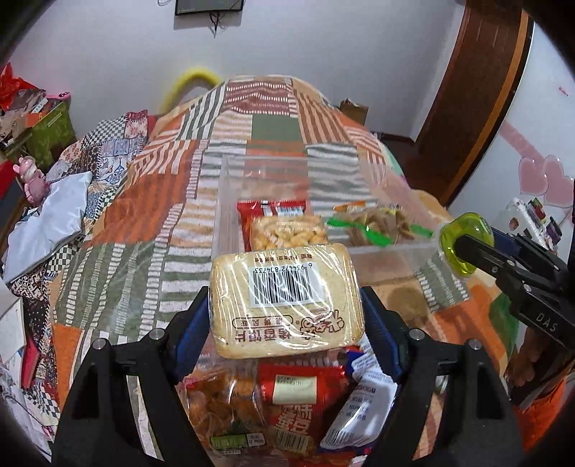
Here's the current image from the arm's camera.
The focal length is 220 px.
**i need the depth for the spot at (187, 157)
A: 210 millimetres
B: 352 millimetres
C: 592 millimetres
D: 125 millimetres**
B: 352 millimetres

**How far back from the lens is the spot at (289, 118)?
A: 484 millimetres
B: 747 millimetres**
A: 484 millimetres

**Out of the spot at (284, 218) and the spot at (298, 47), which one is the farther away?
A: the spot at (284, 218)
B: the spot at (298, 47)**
B: the spot at (298, 47)

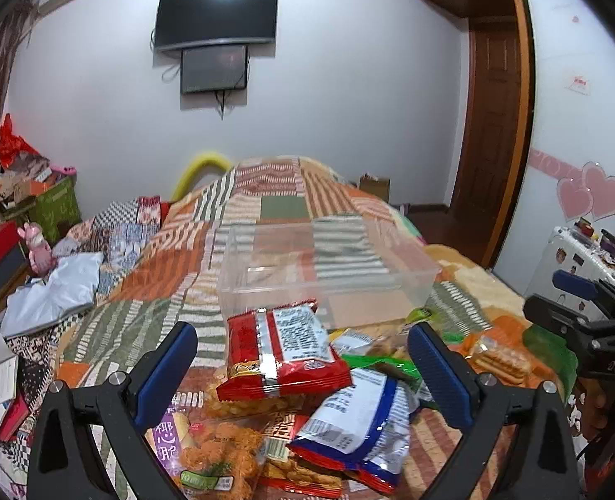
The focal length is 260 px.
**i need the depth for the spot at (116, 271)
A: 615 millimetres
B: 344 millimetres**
A: 615 millimetres

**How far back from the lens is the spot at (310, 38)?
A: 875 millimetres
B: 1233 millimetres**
B: 1233 millimetres

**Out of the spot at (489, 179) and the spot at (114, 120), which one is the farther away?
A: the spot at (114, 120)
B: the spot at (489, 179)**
B: the spot at (489, 179)

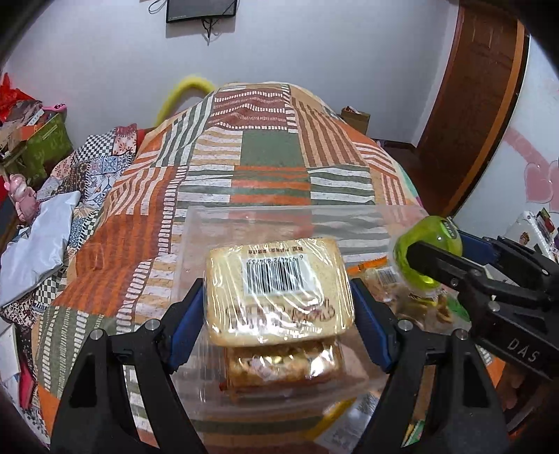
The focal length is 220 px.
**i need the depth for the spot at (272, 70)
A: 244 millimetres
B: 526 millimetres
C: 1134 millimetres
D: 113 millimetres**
C: 1134 millimetres

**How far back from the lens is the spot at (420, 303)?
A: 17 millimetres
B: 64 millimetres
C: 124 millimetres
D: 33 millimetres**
C: 124 millimetres

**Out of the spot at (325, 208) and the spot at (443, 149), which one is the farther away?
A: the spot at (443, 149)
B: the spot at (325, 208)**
A: the spot at (443, 149)

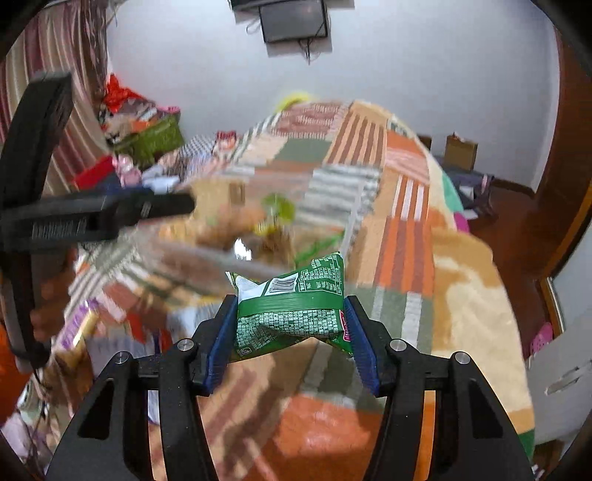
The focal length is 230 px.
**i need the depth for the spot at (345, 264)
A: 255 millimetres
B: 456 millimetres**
A: 255 millimetres

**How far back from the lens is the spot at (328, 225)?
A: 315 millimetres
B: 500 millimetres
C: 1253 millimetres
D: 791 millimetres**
A: 315 millimetres

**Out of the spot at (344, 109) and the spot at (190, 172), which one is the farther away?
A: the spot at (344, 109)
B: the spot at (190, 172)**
B: the spot at (190, 172)

